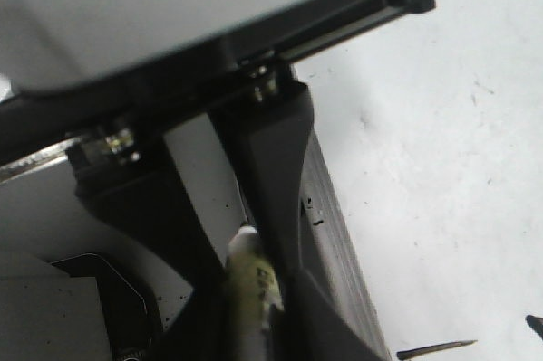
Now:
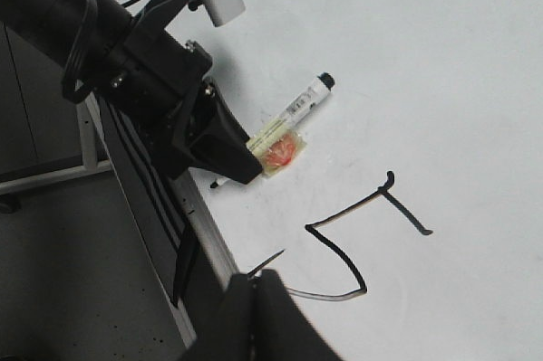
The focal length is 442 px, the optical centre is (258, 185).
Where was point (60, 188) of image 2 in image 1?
hidden
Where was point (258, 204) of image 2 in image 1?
[439, 245]
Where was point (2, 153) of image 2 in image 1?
hidden
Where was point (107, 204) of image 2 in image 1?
hidden
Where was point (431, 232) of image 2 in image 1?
out of view
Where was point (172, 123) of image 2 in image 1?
moved
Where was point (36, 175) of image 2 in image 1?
hidden
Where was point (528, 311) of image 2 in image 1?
out of view
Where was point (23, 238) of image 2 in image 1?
hidden
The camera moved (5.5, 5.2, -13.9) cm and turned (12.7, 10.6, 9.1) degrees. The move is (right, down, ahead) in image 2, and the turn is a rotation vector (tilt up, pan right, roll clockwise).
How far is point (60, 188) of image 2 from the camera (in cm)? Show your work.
Same point in image 1: hidden, so can't triangulate
Estimated depth ≈ 133.8 cm
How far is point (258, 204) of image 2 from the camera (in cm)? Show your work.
Same point in image 1: (439, 245)
Lens distortion: small
With the camera's turn undone = (439, 245) rotated by (-12.7, -10.6, -9.1) degrees = (370, 319)
Parallax in y = 319 − 204 = 115 px
Pixels from centre = 319 − 185 = 134 px
Depth = (focal length × move down − pixels from centre × move ahead) / parallax = (442 × 5.2 − 134 × (-13.9)) / 115 = (2298.4 − (-1862.6)) / 115 = 4161 / 115 = 36.2 cm
